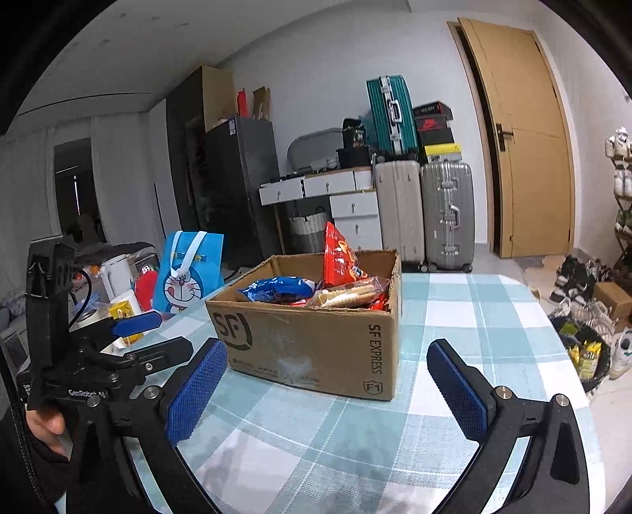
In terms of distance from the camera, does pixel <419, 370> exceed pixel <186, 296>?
no
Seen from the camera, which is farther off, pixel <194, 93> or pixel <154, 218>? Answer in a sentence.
It's pixel <154, 218>.
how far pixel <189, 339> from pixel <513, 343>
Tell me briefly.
Best guess: 54.1 centimeters.
